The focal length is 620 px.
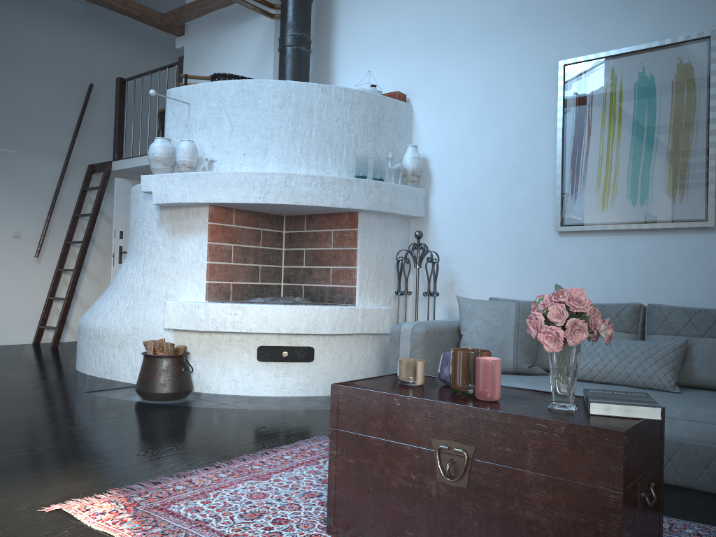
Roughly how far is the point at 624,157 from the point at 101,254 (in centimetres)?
648

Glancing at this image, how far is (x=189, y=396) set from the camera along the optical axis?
14.3 feet

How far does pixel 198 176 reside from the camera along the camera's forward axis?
4.45 meters

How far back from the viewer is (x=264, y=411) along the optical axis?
3.91 meters

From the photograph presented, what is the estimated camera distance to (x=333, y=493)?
2011 mm

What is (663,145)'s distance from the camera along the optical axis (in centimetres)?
387

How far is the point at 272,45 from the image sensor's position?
589 centimetres

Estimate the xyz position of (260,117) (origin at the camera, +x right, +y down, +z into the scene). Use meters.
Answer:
(-0.72, -1.11, 4.56)

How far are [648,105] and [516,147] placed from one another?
914mm

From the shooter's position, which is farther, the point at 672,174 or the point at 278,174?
the point at 278,174

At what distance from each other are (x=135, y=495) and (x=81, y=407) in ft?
5.81

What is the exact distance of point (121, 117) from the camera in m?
7.56

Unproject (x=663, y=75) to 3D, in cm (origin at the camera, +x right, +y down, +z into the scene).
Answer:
(191, -121, 389)

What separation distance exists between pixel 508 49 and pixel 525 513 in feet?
12.4

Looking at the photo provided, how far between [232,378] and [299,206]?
1337 mm

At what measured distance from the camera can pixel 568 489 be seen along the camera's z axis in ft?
5.08

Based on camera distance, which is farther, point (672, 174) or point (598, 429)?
point (672, 174)

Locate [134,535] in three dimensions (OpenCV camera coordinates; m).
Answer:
(-0.70, 0.84, 1.95)

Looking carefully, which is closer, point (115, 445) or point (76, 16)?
point (115, 445)

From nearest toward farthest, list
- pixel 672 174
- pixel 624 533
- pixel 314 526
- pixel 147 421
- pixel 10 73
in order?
pixel 624 533 < pixel 314 526 < pixel 147 421 < pixel 672 174 < pixel 10 73

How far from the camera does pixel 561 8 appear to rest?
4.35 meters

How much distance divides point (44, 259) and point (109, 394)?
12.7 ft

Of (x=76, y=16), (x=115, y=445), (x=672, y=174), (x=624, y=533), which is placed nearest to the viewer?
(x=624, y=533)
